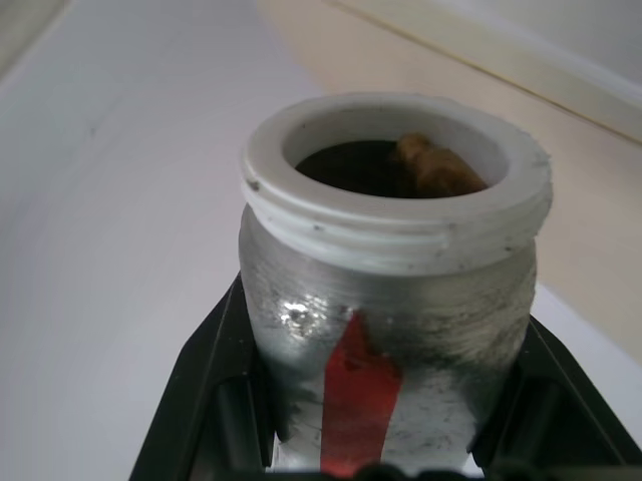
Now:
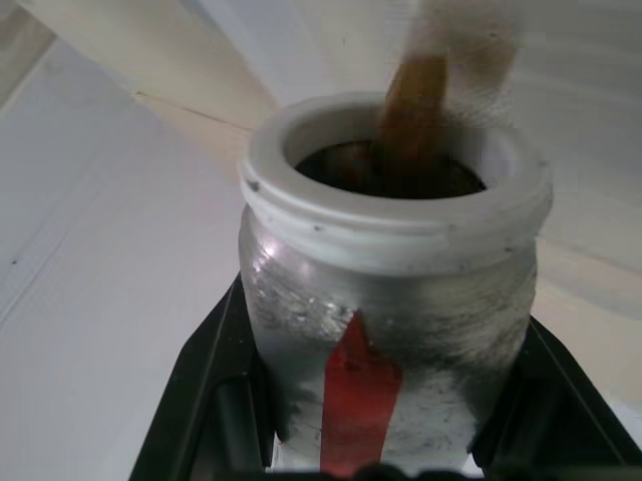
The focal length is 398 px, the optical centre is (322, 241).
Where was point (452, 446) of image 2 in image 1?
on the gripper
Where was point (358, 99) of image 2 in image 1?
moved
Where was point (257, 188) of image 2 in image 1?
on the gripper
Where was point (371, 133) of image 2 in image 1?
moved
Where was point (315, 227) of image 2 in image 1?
moved
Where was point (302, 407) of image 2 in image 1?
on the gripper
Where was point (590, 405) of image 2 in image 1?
on the gripper
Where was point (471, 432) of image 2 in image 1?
on the gripper
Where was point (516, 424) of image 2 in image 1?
on the gripper
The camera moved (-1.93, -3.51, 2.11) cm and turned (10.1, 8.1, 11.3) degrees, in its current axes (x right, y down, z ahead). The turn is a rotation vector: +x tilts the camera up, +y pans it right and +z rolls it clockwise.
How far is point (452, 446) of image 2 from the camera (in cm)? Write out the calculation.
In image 1: it moves with the camera, so can't triangulate
Estimated depth ≈ 6.5 cm
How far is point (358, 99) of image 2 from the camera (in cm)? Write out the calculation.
In image 1: it moved, so can't triangulate
Estimated depth ≈ 6.6 cm
